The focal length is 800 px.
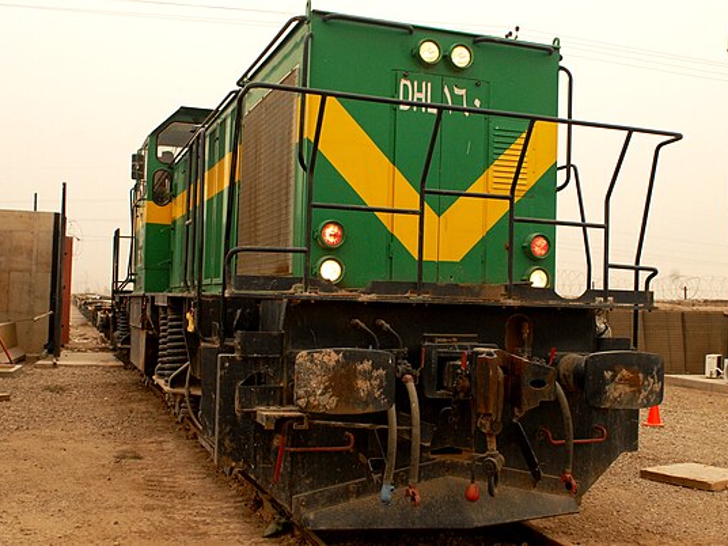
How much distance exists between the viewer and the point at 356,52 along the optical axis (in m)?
5.03

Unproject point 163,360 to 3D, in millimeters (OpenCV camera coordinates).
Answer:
(-1732, 757, 6937)

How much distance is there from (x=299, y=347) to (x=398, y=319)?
557 millimetres

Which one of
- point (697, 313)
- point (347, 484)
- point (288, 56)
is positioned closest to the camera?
point (347, 484)

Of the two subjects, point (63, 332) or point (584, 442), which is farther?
point (63, 332)

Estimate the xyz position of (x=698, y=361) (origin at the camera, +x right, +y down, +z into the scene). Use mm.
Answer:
(7456, 1981, 17929)

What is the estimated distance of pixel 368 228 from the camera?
495 cm

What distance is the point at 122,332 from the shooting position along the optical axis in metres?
12.0

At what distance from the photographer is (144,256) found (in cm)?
932

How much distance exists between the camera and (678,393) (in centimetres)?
1403

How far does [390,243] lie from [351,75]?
1080 mm

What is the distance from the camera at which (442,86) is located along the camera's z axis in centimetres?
523

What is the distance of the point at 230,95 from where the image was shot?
5.52 m

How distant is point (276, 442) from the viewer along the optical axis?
4.06 m

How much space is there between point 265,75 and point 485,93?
1638 millimetres

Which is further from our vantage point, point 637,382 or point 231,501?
point 231,501

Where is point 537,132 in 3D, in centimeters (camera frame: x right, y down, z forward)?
(118, -96, 547)

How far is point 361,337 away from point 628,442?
5.98 feet

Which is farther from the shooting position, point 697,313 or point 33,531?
point 697,313

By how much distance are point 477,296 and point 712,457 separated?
4.80 metres

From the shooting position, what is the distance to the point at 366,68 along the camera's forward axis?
506cm

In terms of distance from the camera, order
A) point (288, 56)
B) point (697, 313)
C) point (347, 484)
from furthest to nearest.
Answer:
point (697, 313)
point (288, 56)
point (347, 484)

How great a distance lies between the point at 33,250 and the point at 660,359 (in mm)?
14338
